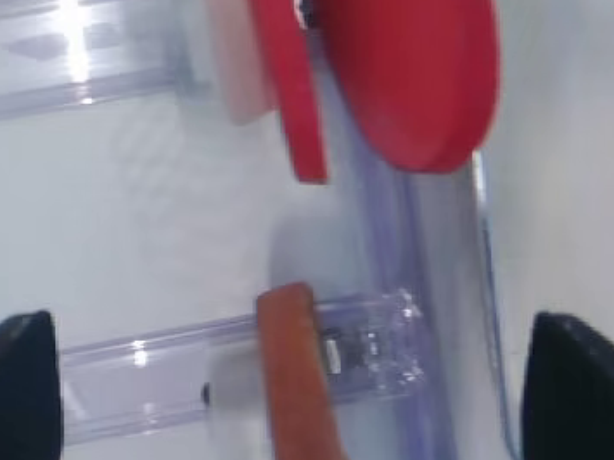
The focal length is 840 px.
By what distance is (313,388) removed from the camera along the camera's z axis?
20.3 cm

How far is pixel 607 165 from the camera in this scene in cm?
27.2

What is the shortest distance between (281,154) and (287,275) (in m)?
0.042

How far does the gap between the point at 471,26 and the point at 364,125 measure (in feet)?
0.190

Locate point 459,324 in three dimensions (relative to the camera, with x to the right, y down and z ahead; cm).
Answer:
(5.1, 3.1, 29.0)

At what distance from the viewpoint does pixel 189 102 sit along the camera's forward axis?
25.3 cm

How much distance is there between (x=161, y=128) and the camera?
0.837 ft

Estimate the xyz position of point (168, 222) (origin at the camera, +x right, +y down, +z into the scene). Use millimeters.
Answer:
(-44, -2, 267)

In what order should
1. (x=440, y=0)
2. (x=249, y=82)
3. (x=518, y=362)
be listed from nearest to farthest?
(x=440, y=0) < (x=249, y=82) < (x=518, y=362)

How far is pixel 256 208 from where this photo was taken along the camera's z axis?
10.56 inches

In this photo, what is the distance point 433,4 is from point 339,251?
119 millimetres

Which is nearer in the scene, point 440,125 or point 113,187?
point 440,125

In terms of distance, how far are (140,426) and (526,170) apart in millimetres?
154

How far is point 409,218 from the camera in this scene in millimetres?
274

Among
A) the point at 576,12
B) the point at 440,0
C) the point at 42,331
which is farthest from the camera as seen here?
the point at 576,12

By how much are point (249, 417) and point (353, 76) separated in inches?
3.96

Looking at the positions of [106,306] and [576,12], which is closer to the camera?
[576,12]

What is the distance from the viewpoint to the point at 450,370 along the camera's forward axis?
11.69 inches

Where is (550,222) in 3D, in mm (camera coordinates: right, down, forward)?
(79, -3, 279)

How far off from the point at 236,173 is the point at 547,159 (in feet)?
0.324

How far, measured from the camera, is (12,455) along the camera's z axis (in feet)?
0.339

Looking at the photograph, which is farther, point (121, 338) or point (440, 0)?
point (121, 338)

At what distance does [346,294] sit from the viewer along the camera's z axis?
0.284 meters
